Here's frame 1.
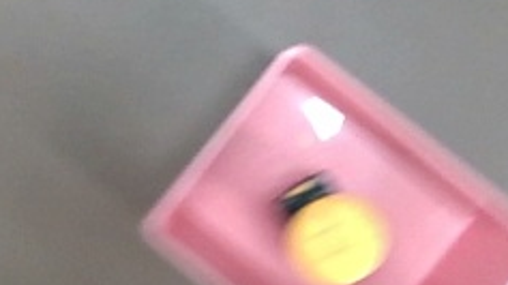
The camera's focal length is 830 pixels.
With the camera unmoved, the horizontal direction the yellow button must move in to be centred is left.
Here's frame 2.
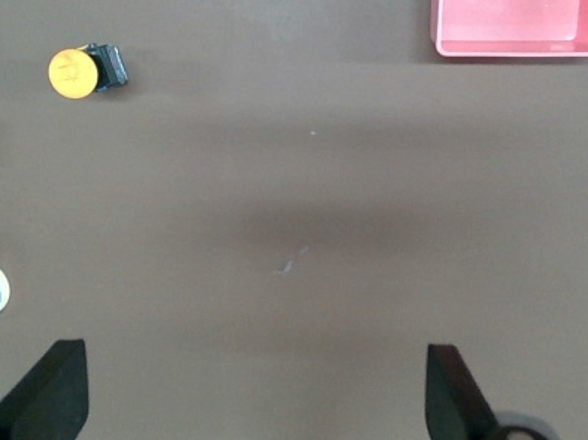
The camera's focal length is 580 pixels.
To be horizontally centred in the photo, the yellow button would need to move right.
